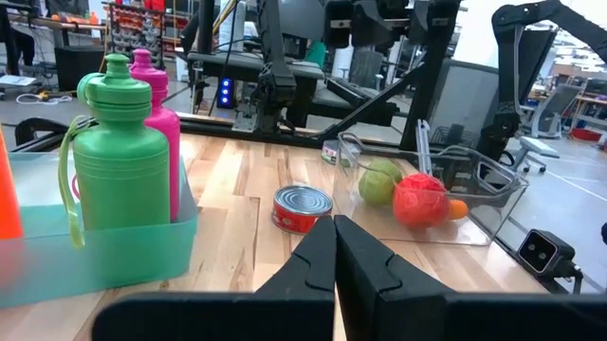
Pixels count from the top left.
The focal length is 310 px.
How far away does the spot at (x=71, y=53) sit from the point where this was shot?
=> around 347.2 cm
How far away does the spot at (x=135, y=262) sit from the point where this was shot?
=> around 27.5 cm
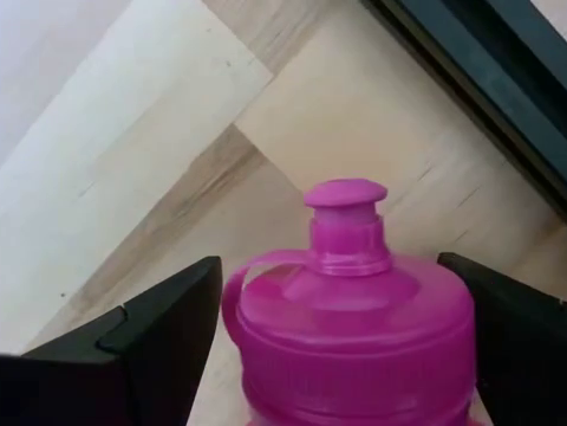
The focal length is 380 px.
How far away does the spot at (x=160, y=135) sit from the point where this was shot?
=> around 11.8 cm
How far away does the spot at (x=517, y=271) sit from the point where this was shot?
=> around 11.2 cm
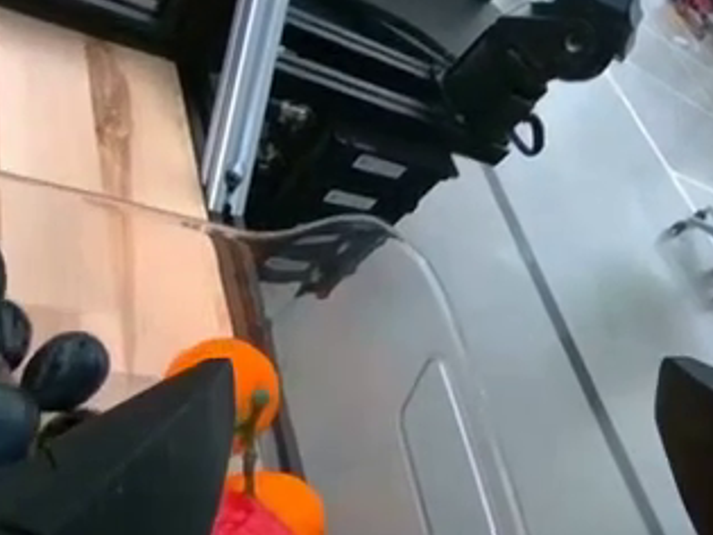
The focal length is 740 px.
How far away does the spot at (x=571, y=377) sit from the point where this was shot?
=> around 217.0 cm
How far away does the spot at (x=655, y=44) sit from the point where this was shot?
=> around 509.5 cm
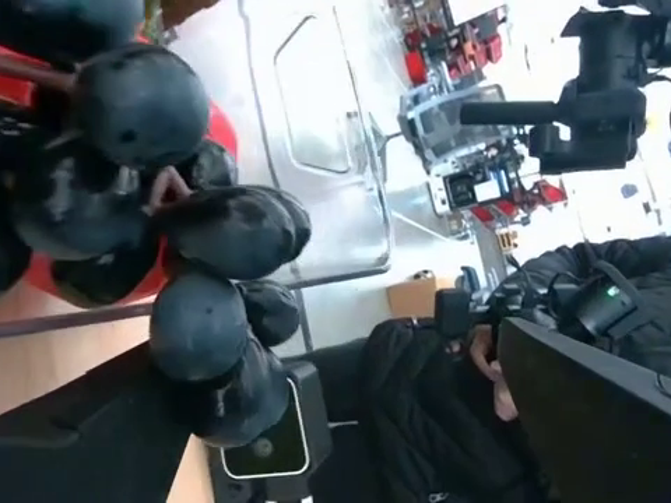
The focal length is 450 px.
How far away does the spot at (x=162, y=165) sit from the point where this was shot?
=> around 7.2 cm
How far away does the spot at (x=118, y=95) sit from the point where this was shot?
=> around 6.4 cm
